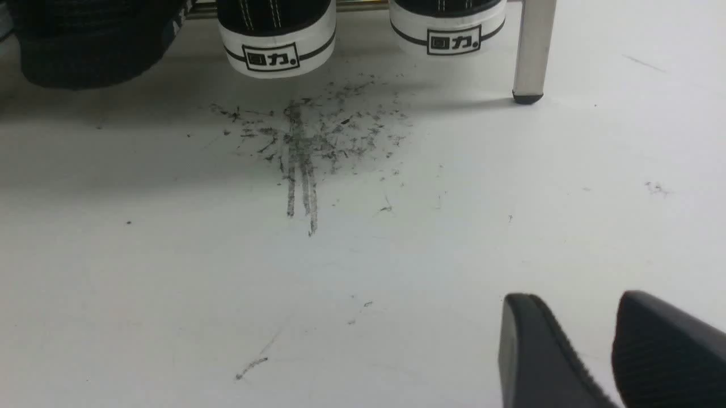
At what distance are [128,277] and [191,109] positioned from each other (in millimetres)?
173

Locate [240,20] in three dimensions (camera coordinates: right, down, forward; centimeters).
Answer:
(-7.5, -11.4, 31.1)

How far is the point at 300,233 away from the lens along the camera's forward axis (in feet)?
1.042

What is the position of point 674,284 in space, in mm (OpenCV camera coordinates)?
(159, 39, 265)

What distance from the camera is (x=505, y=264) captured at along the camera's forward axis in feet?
0.933

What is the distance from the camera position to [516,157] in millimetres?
345

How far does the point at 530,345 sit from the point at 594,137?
29.9 cm

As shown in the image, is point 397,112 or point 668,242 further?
point 397,112

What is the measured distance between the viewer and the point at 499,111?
0.382 metres

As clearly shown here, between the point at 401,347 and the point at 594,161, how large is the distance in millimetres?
182

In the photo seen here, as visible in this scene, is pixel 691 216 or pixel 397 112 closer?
pixel 691 216

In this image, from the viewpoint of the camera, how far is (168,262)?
1.022ft

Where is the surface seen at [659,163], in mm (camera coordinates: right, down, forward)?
(186, -29, 327)

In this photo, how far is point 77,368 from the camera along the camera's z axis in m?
0.267

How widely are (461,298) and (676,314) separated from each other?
0.559ft

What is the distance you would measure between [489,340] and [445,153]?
14.5 cm

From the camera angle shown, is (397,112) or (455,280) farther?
(397,112)

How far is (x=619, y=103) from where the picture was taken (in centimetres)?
37.3

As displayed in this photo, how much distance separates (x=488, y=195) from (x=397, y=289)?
90 mm

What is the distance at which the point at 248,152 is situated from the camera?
0.379 meters

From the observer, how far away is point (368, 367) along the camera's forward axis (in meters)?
0.250
